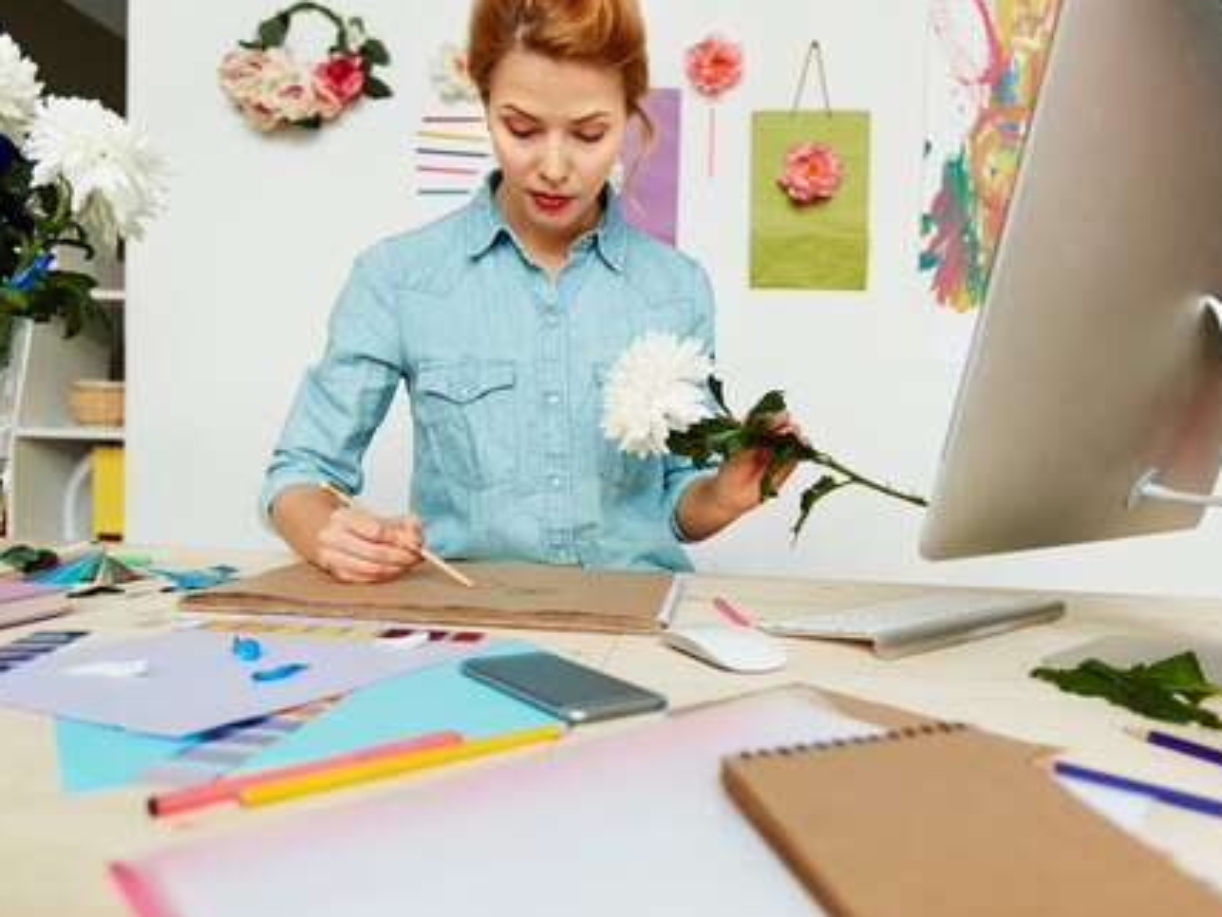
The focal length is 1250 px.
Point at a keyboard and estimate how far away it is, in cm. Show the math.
Location: (921, 622)
Edges: (761, 627), (1061, 610)
Span in pixels = √((1061 - 761)² + (627 - 610)²) = 300 px
True span ≈ 19.8 cm
Depth = focal length × true span / span in pixels = 1250 × 19.8 / 300 = 82.5 cm
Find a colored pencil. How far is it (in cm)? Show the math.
Location: (394, 764)
Edges: (240, 798), (565, 727)
Span in pixels = √((565 - 240)² + (798 - 727)²) = 333 px
True span ≈ 13.3 cm
Depth = focal length × true span / span in pixels = 1250 × 13.3 / 333 = 49.9 cm
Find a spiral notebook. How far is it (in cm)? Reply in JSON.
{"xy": [1004, 889], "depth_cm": 41.5}
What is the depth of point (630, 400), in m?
0.89
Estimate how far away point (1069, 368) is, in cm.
66.6
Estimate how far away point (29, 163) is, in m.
0.93
